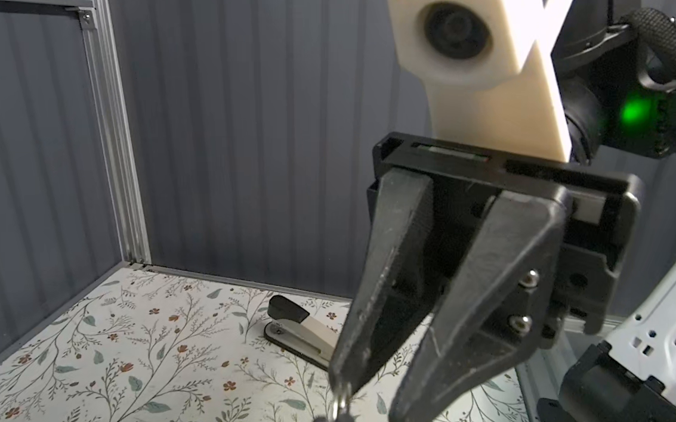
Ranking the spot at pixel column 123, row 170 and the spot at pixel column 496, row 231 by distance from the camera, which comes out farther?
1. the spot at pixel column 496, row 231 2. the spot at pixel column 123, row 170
2
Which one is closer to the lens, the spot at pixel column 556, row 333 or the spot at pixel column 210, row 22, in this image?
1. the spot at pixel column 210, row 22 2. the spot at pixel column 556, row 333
2
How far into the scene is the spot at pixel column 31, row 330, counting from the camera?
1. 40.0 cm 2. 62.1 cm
2
